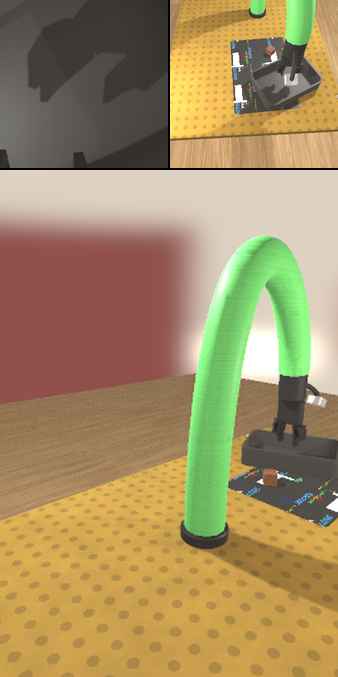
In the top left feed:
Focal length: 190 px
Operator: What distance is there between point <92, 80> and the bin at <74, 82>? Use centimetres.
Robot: around 1.4 centimetres
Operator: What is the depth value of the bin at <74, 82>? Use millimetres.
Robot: around 150 millimetres
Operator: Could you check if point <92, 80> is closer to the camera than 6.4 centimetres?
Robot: no
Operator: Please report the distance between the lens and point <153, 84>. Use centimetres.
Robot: around 15.7 centimetres
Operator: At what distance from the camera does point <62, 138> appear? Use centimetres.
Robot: around 16.7 centimetres
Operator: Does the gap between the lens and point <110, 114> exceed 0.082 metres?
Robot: yes
